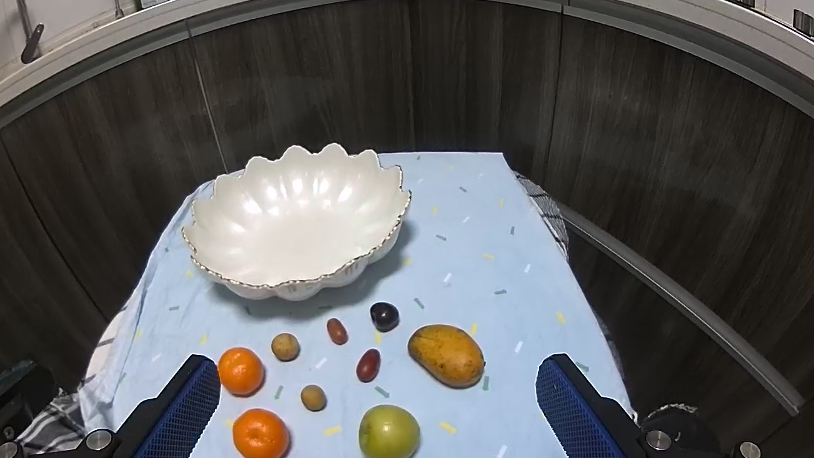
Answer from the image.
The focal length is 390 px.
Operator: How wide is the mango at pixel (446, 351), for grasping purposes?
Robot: ~4.8 cm
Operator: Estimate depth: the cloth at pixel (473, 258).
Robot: ~45.1 cm
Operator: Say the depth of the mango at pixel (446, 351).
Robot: ~32.1 cm
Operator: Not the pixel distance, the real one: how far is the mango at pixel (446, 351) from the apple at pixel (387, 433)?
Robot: ~9.3 cm
